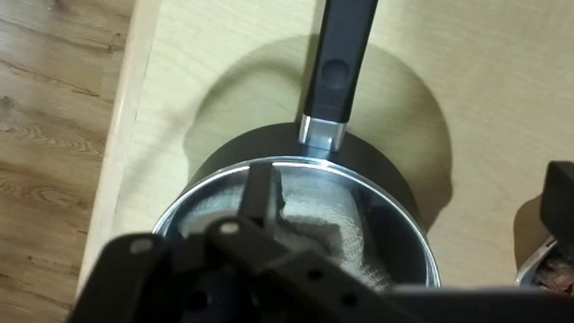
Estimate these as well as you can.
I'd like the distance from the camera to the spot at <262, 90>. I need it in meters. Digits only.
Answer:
0.39
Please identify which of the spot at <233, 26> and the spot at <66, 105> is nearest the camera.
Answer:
spot at <233, 26>
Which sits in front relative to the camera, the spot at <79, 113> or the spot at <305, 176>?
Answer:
spot at <305, 176>
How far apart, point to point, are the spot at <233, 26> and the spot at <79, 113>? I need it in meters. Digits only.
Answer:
1.04
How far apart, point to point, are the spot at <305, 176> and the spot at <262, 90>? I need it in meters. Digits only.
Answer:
0.10
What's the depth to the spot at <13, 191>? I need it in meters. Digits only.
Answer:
1.41
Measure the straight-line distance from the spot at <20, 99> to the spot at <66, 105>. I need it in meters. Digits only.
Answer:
0.12
